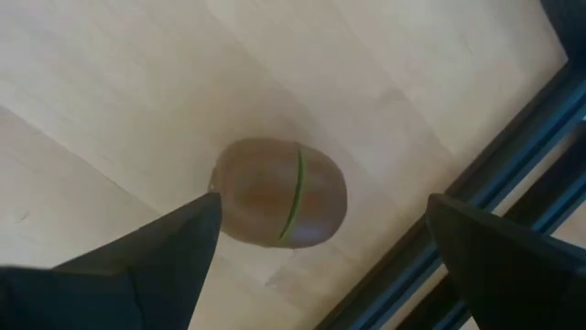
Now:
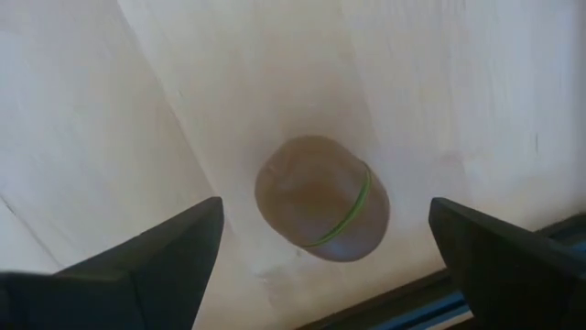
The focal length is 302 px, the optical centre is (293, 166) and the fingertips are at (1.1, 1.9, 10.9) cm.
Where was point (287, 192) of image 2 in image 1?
[235, 203]
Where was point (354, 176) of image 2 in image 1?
[288, 160]
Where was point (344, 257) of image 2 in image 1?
[321, 236]
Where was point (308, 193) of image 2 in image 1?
[253, 196]
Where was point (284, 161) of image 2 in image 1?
[219, 177]
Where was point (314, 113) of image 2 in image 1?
[233, 115]
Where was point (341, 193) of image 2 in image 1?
[283, 182]
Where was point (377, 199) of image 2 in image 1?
[322, 169]
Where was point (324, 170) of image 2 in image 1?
[257, 167]
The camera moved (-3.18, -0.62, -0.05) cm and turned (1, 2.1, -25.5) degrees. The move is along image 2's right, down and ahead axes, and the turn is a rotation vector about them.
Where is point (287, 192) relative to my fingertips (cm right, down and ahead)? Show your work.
Match in image 1: (235, 203)
Lens distortion: small
Without the rotation = (235, 203) rotated by (-1, -2.1, 25.5) degrees = (212, 177)
Disparity in x = 212 - 287 = -75 px
Pixels from centre = 212 - 293 = -81 px
Depth = (focal length · move right - pixels from centre · move ahead) / disparity = (302 · (-3.18) - (-81) · (-0.05)) / (-75) = (-960.36 - 4.05) / (-75) = -964.41 / (-75) = 12.9 cm
Right of the camera = (x - centre x) · depth / focal length = (287 - 293) · 12.9 / 302 = -0.3 cm
Down from the camera = (y - centre y) · depth / focal length = (192 - 166) · 12.9 / 302 = 1.1 cm
Offset = (right, down, depth) - fingertips = (-0.3, 1.1, 12.9) - (1.1, 1.9, 10.9) = (-1.4, -0.8, 2.0) cm
Is that point where the fingertips would close? no
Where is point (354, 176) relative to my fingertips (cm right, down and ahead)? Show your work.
Match in image 1: (288, 160)
Lens distortion: small
Without the rotation = (288, 160) rotated by (-1, -2.1, 25.5) degrees = (279, 161)
Disparity in x = 279 - 354 = -75 px
Pixels from centre = 279 - 293 = -14 px
Depth = (focal length · move right - pixels from centre · move ahead) / disparity = (302 · (-3.18) - (-14) · (-0.05)) / (-75) = (-960.36 - 0.7) / (-75) = -961.06 / (-75) = 12.8 cm
Right of the camera = (x - centre x) · depth / focal length = (354 - 293) · 12.8 / 302 = 2.6 cm
Down from the camera = (y - centre y) · depth / focal length = (176 - 166) · 12.8 / 302 = 0.4 cm
Offset = (right, down, depth) - fingertips = (2.6, 0.4, 12.8) - (1.1, 1.9, 10.9) = (1.5, -1.5, 1.9) cm
Is that point where the fingertips would close? no
